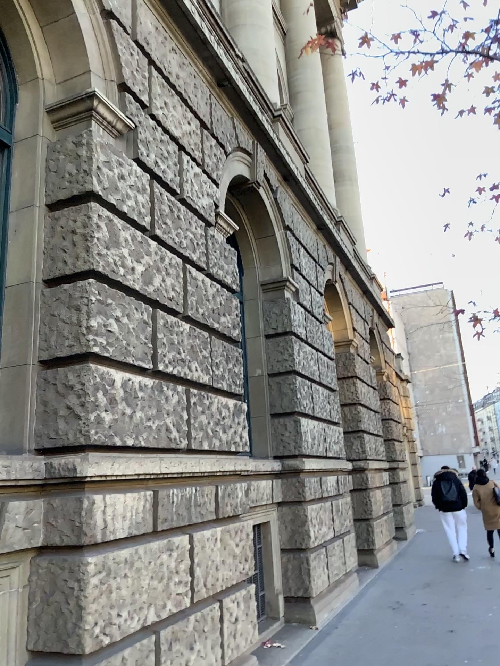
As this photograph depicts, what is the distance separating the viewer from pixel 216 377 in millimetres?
4547

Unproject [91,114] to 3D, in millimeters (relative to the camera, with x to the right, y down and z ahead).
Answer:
(-1026, -1377, 3596)

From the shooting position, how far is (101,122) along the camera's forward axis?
11.7 ft

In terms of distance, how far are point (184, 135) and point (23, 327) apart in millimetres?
2362

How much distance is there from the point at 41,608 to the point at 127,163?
2741 mm

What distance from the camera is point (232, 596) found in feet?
13.9

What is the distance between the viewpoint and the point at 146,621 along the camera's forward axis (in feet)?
10.4

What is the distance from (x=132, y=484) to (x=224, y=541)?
1.37 metres

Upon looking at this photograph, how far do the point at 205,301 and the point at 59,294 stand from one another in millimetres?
1513

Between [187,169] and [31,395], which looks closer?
[31,395]

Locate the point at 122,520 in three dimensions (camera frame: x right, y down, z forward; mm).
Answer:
(-724, 1114, 3166)

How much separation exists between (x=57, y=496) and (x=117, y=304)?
1181 millimetres

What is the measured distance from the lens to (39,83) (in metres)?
3.73

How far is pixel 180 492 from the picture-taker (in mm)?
3734

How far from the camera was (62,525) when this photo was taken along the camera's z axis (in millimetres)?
2980

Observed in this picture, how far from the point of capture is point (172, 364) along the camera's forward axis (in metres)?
3.89

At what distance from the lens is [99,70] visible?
3701mm

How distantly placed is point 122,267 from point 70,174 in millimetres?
685

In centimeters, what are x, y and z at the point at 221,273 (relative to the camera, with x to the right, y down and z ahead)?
(-25, -48, 498)
